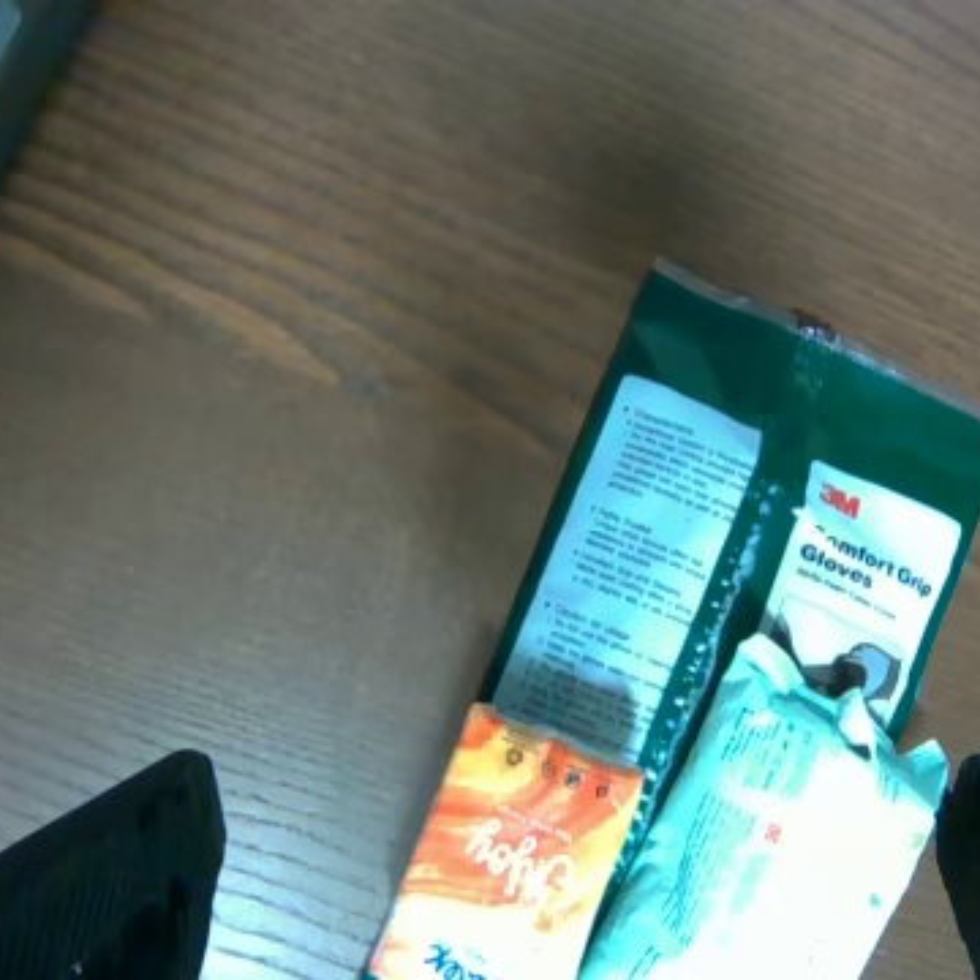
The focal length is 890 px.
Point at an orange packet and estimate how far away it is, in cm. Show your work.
Pixel: (499, 896)
Edges: (419, 837), (597, 905)
Size in pixels = sqrt((597 - 419)^2 + (905 - 837)^2) = 191 px
Physical size: about 5.1 cm
Distance from the camera = focal length * physical size / size in pixels = 890 * 5.1 / 191 = 23.8 cm
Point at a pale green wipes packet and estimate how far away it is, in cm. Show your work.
Pixel: (790, 834)
Edges: (664, 803), (889, 914)
Size in pixels = sqrt((889 - 664)^2 + (914 - 803)^2) = 251 px
Physical size: about 7.2 cm
Distance from the camera = focal length * physical size / size in pixels = 890 * 7.2 / 251 = 25.5 cm
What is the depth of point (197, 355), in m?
0.276
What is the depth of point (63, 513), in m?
0.263
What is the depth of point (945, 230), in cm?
32.9
